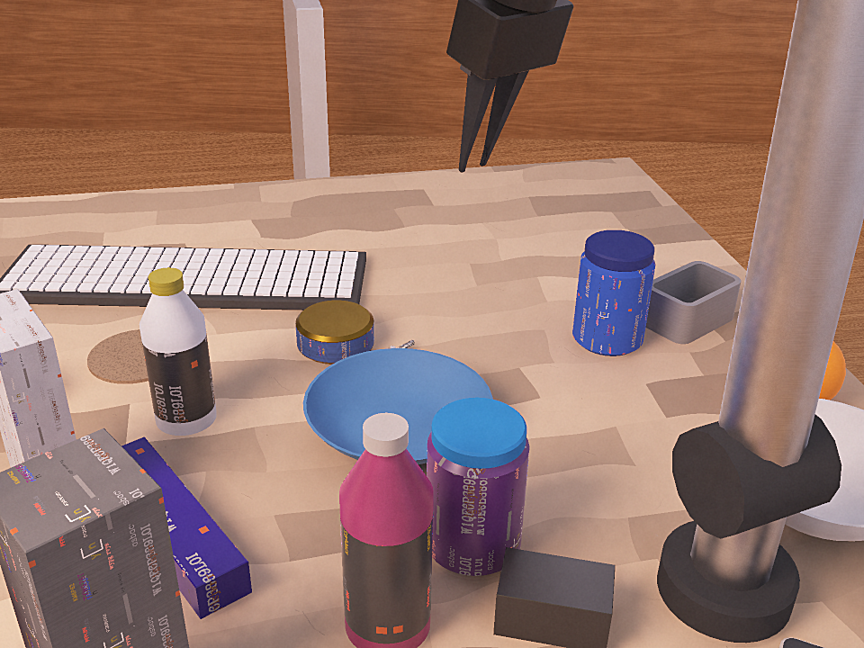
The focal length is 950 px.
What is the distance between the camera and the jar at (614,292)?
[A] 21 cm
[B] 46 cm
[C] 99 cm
C
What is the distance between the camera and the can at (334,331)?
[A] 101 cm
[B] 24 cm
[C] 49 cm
A
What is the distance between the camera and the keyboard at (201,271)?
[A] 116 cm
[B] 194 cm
A
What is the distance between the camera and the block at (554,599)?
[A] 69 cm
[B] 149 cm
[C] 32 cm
A
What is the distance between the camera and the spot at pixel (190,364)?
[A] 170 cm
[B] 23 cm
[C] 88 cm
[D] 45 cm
C
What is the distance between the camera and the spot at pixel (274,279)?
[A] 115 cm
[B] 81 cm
A
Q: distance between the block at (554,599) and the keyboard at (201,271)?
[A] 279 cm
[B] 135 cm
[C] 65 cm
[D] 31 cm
C
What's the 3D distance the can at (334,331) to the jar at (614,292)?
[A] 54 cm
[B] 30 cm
B
